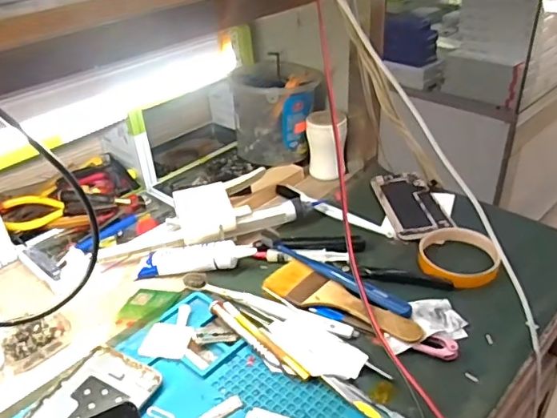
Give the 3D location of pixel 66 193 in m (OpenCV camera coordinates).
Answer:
(-0.265, -0.019, 0.661)

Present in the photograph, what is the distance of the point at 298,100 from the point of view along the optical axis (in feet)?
2.266

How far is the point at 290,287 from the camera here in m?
0.535

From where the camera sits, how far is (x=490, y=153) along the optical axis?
4.176 ft

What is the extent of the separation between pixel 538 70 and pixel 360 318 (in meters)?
0.961

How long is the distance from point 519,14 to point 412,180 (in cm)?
64.4

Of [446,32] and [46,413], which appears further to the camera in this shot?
[446,32]

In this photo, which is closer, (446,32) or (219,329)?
(219,329)

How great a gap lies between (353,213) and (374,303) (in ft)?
0.554

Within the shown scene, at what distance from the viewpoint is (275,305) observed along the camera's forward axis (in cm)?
51.8

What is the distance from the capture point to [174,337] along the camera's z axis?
1.621 feet

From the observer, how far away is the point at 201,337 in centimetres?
49.3

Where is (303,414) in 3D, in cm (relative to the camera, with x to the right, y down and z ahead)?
(2.0, 16.4, 42.3)

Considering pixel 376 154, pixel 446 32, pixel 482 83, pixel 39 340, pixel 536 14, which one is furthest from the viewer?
pixel 446 32

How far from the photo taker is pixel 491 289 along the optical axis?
518 mm

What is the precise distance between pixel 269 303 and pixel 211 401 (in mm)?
117

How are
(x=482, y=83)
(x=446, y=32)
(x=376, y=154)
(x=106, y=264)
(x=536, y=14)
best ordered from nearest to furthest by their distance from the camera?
(x=106, y=264), (x=376, y=154), (x=536, y=14), (x=482, y=83), (x=446, y=32)

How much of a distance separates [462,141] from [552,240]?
746mm

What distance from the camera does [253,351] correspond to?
0.476 meters

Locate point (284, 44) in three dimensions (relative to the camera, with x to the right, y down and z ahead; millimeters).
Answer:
(9, -237, 763)

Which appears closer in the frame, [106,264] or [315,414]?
[315,414]

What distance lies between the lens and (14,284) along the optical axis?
584 millimetres

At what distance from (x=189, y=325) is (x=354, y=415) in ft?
0.581
